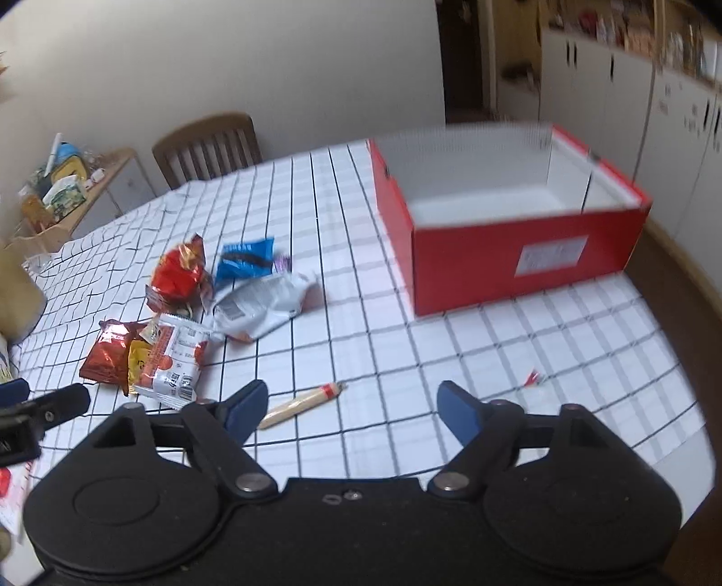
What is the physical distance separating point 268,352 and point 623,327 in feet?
1.197

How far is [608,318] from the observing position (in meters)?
0.275

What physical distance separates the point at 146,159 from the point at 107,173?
0.690 feet

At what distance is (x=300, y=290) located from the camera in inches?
12.77

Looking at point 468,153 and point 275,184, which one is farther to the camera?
point 275,184

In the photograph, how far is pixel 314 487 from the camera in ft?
0.183

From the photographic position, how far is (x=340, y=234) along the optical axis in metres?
0.423

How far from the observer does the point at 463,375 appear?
270mm

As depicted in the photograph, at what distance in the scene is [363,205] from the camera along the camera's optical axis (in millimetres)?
461

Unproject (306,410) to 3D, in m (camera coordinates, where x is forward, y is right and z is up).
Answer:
(0.271, -0.041, -0.087)

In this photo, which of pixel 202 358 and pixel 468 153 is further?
pixel 468 153

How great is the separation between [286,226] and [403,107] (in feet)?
3.294

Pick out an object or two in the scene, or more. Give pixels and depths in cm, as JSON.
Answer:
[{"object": "sausage stick", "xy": [300, 404], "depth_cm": 26.8}, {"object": "red box", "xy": [518, 266], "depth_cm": 27.5}]

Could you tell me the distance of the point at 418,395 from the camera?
266 mm

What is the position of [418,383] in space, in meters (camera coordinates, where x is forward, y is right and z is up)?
(0.273, 0.053, -0.064)

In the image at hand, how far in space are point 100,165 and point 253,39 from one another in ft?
2.358

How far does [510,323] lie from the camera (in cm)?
29.5

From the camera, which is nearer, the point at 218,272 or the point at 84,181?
the point at 218,272
